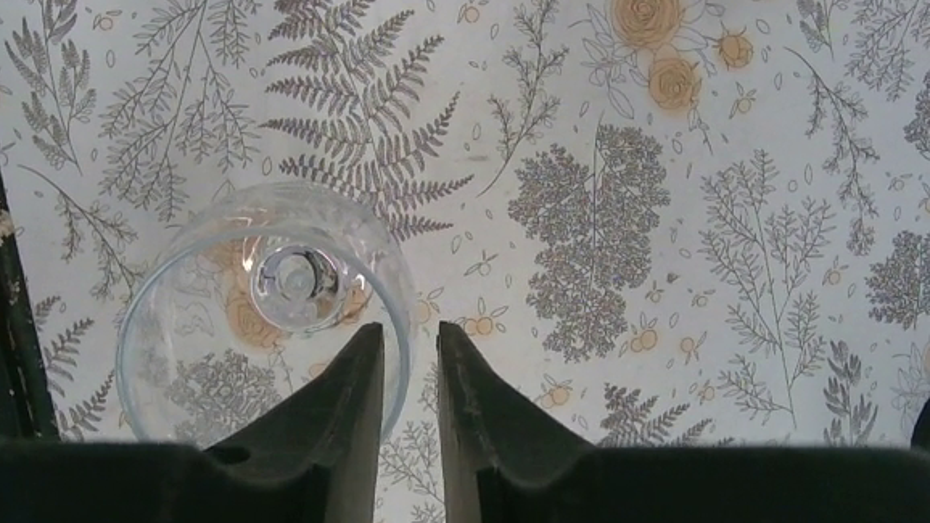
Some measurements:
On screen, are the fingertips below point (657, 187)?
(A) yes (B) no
A
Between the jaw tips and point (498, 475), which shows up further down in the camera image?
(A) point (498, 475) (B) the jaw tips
A
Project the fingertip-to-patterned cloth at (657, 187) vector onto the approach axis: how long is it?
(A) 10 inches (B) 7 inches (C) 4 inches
B
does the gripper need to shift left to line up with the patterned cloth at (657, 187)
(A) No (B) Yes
A
